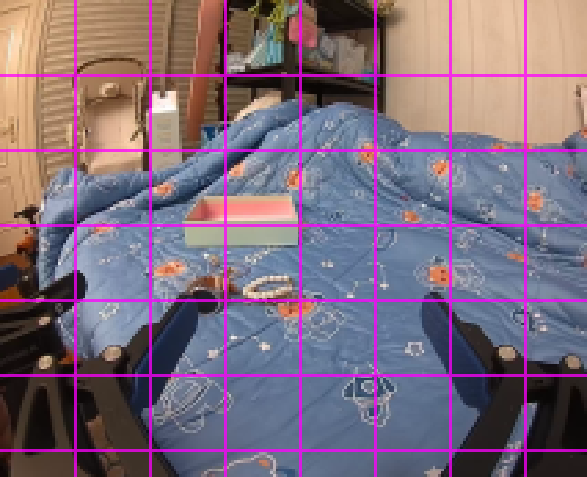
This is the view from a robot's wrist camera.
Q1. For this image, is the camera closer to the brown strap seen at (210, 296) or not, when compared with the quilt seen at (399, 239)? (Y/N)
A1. Y

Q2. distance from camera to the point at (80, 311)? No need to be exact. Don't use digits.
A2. thirty-one centimetres

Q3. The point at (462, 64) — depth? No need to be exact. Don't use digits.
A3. one hundred two centimetres

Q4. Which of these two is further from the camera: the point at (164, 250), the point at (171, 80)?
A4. the point at (171, 80)

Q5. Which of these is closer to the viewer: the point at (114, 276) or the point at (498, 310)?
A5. the point at (498, 310)

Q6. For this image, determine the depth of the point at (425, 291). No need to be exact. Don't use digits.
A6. thirty-five centimetres

